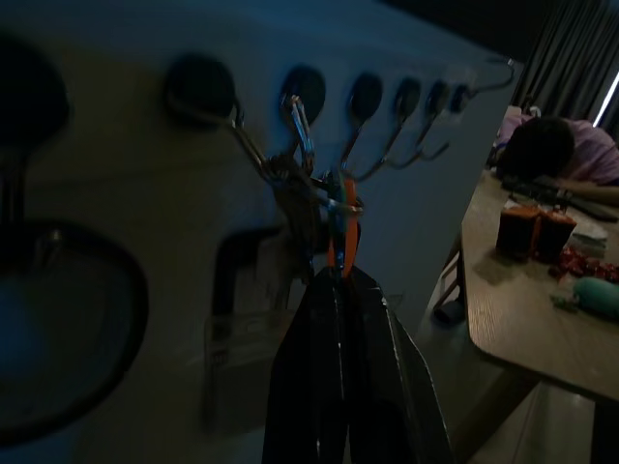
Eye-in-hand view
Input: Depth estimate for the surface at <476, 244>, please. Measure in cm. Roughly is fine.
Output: 80 centimeters.
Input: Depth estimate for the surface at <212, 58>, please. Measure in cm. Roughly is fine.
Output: 9 centimeters.
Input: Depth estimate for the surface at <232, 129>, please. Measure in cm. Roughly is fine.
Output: 11 centimeters.
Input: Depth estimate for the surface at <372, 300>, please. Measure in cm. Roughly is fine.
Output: 9 centimeters.
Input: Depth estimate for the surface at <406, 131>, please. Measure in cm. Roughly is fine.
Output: 21 centimeters.
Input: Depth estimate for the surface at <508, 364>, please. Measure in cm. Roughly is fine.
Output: 49 centimeters.
